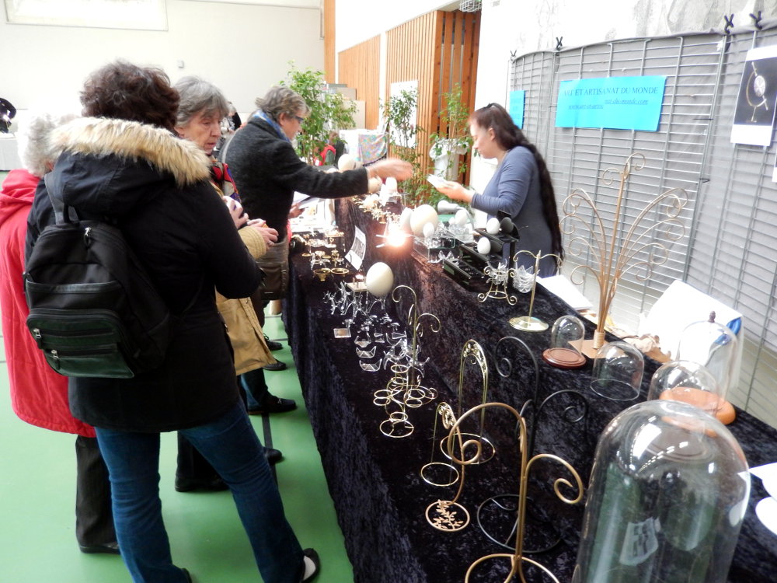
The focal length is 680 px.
The actual length of the metal wire display stand located at (510, 502) is close to 0.4 m.
Comparing the metal wire display stand located at (510, 502) and the black shoe located at (200, 484), the smaller distance from the camera belongs to the metal wire display stand.
The longest measurement of the black backpack is around 0.4 m.
The distance from the white paper on table located at (566, 291) to the black backpack located at (92, 301) is 1.2 m.
